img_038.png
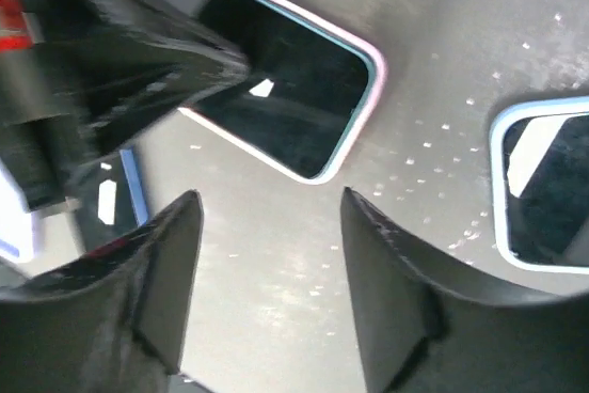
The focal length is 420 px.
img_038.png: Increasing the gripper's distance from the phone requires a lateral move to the left.
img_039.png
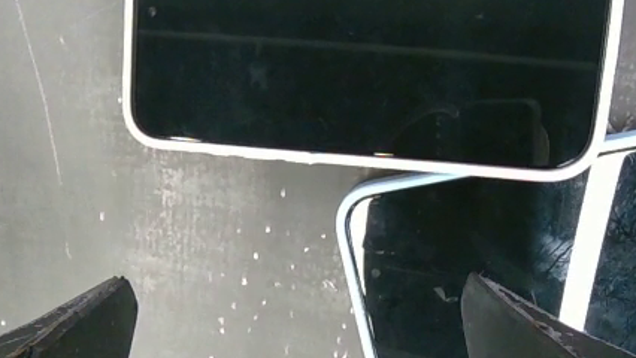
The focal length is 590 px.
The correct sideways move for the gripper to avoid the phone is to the left.
